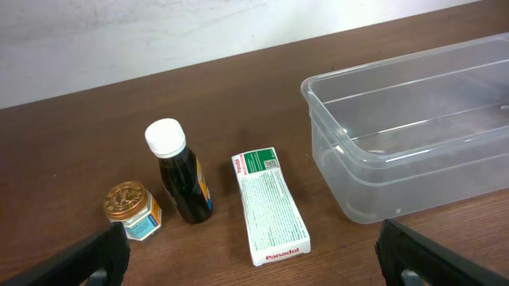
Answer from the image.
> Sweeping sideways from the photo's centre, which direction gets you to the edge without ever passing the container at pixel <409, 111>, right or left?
left
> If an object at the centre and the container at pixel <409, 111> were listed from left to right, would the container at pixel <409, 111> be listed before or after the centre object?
after
